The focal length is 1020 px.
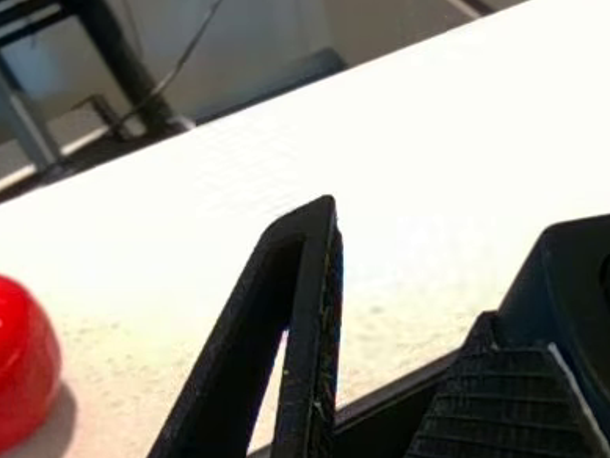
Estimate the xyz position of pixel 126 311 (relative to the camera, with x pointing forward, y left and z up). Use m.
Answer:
(0.475, 0.081, -0.038)

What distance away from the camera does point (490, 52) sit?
1.934ft

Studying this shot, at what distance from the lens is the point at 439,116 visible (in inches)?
21.72

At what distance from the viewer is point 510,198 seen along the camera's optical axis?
0.50 metres

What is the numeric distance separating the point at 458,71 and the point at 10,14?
82.1cm

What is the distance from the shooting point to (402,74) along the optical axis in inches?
23.10

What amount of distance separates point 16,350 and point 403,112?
257 mm

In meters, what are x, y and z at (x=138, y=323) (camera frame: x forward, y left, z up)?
(0.467, 0.074, -0.043)

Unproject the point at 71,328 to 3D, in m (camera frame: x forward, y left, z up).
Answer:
(0.472, 0.105, -0.046)

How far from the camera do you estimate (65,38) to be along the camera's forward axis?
154.2 centimetres

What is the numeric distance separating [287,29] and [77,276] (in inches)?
59.31

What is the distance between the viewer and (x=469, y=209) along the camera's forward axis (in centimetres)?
49.4

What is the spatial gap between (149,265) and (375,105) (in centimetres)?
15.9

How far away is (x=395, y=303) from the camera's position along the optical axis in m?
0.45

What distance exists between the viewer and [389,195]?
510 millimetres

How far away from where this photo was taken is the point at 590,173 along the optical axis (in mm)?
503
